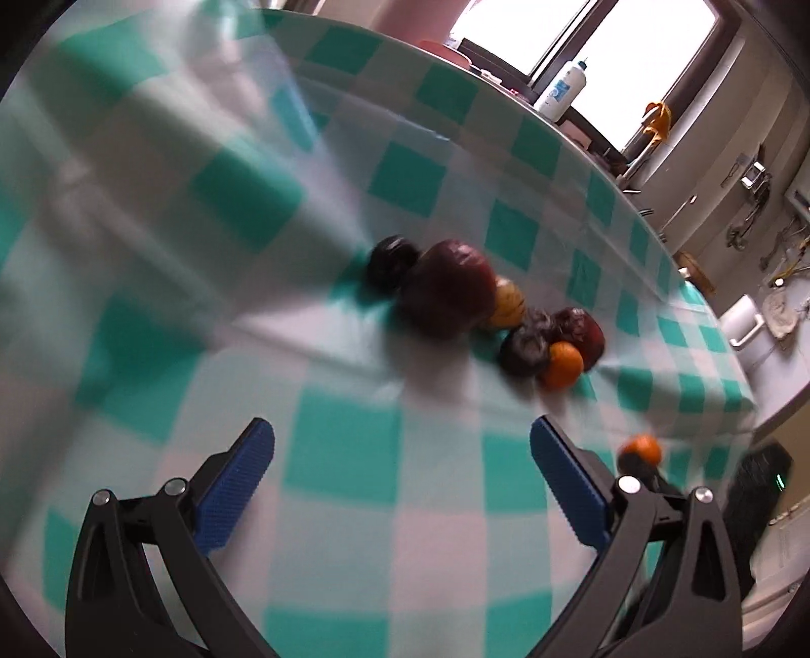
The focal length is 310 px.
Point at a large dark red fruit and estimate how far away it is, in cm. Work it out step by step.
Position in the image: (448, 291)
Opposite edges: (415, 326), (484, 257)
Apparent size = √((484 - 415)² + (326 - 257)²) = 98 px
Physical size ≈ 6.2 cm
Distance = focal length · physical size / apparent size = 310 · 6.2 / 98 = 19.6 cm
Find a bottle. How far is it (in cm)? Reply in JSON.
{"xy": [552, 104], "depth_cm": 67.5}
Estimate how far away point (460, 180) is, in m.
0.258
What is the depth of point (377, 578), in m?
0.111
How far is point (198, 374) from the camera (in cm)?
12.9
